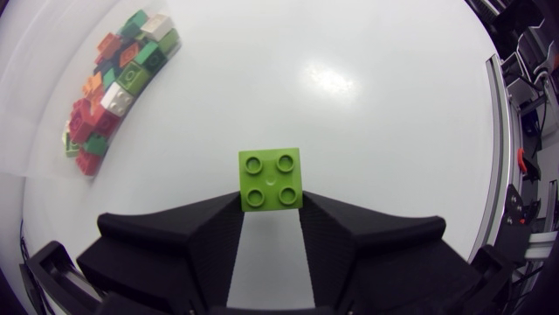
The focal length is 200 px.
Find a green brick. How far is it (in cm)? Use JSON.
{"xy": [268, 166], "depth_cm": 9.7}
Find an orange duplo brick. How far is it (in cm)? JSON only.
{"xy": [128, 53], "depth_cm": 15.5}
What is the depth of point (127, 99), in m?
0.189
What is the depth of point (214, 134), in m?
0.186
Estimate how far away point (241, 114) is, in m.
0.189
